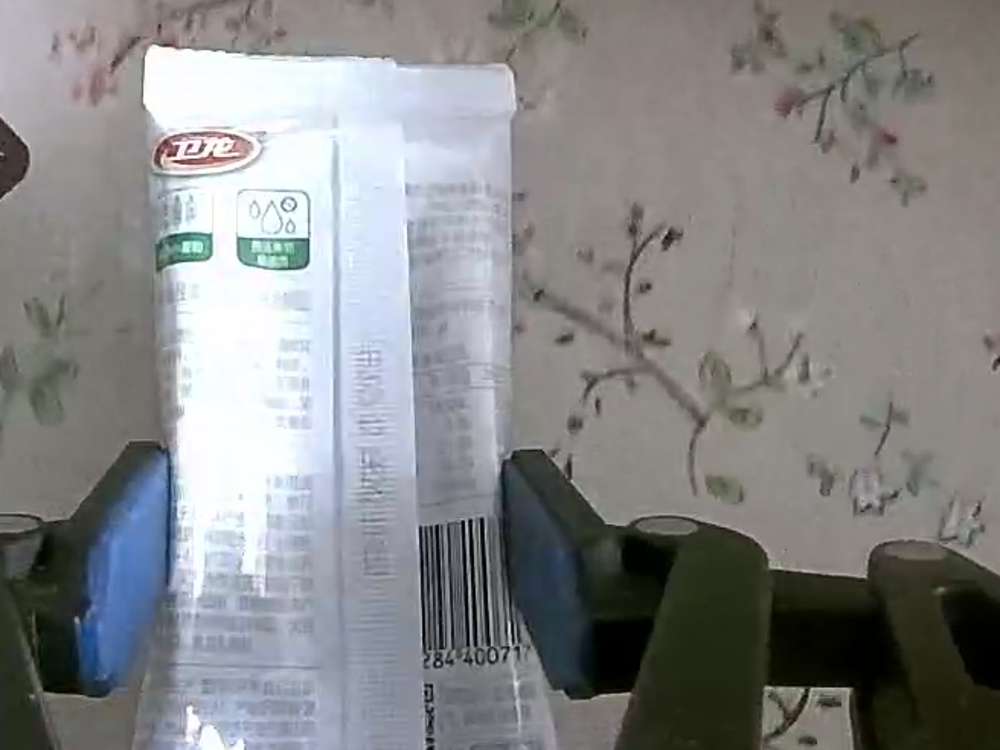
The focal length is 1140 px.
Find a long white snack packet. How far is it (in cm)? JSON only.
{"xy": [331, 340], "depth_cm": 14.9}
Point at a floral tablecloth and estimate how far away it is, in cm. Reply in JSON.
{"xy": [958, 250], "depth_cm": 20.3}
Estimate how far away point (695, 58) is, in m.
0.24
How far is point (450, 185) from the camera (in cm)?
15.9
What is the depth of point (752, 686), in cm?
6.9
